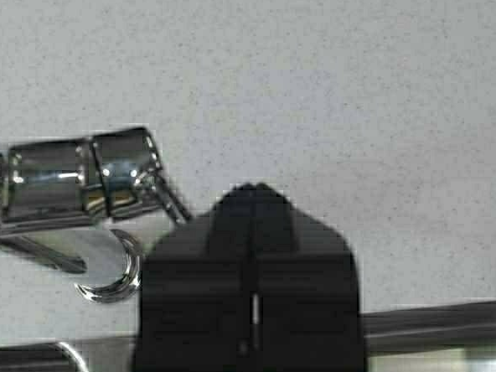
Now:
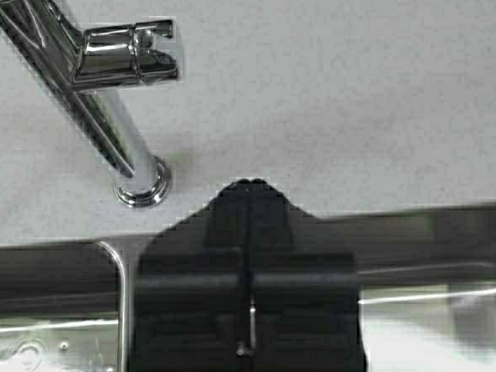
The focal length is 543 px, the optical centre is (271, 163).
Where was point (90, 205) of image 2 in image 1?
[43, 297]
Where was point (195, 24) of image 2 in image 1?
[175, 51]
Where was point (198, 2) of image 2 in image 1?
[179, 21]
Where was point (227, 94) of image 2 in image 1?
[217, 147]
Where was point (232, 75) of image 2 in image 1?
[223, 122]
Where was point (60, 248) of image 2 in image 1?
[5, 351]
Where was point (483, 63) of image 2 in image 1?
out of view
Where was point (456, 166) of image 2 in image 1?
out of view
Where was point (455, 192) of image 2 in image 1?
out of view
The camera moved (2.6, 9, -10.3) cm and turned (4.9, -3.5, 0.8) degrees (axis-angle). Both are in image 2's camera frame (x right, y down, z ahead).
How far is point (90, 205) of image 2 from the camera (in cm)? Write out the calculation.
Same point in image 1: (43, 297)
Lens distortion: small
With the camera's turn undone = (43, 297) rotated by (-4.9, 3.5, -0.8) degrees = (78, 347)
Shift in y = 347 - 205 = 142 px
Pixels from centre = 347 - 163 = 184 px
Depth = (focal length * move down - pixels from centre * move ahead) / shift = (543 * 9 - 184 * (-10.3)) / 142 = (4887 - (-1895.2)) / 142 = 6782.2 / 142 = 47.8 cm
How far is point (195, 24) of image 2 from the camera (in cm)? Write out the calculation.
Same point in image 1: (175, 51)
Lens distortion: small
With the camera's turn undone = (175, 51) rotated by (-4.9, 3.5, -0.8) degrees = (209, 101)
Shift in y = 101 - 24 = 77 px
Pixels from centre = 101 - 163 = -62 px
Depth = (focal length * move down - pixels from centre * move ahead) / shift = (543 * 9 - (-62) * (-10.3)) / 77 = (4887 - 638.6) / 77 = 4248.4 / 77 = 55.2 cm
